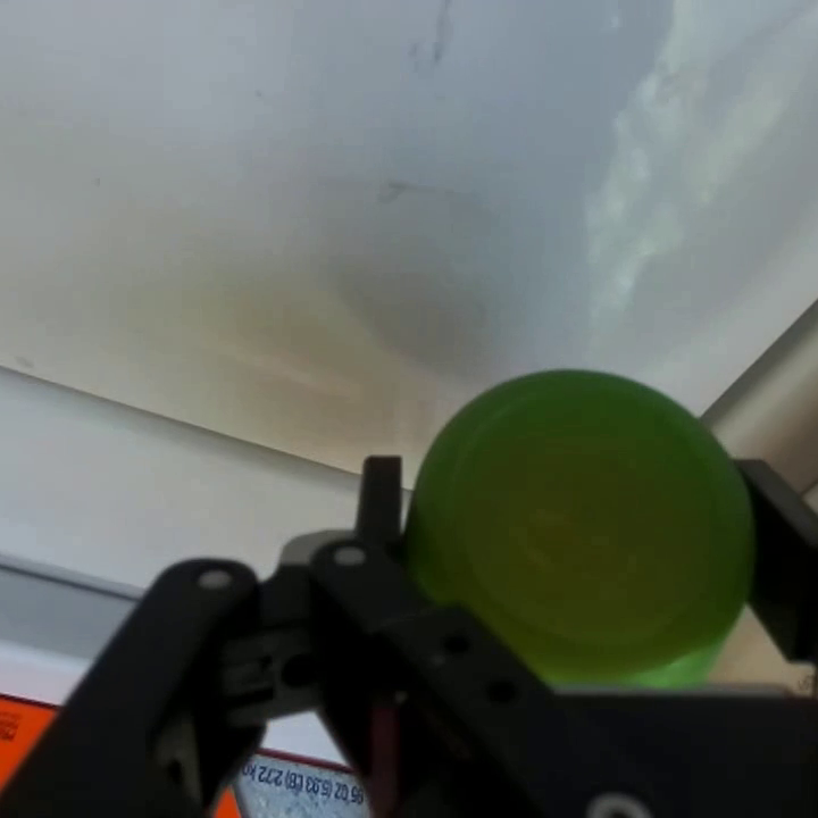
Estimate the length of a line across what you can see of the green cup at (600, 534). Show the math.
True size ~ 5.9 cm
Endpoints: (448, 422), (730, 631)
Apparent size = sqrt((730 - 448)**2 + (631 - 422)**2) = 351 px
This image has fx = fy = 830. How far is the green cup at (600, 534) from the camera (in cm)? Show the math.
Distance from the camera = focal length * true size / apparent size = 830 * 5.9 / 351 = 14.0 cm
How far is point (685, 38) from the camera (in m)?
0.170
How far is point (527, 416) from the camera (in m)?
0.151
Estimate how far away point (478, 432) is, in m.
0.151
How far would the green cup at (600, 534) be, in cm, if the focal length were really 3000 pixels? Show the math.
Distance from the camera = focal length * true size / apparent size = 3000 * 5.9 / 351 = 50.4 cm
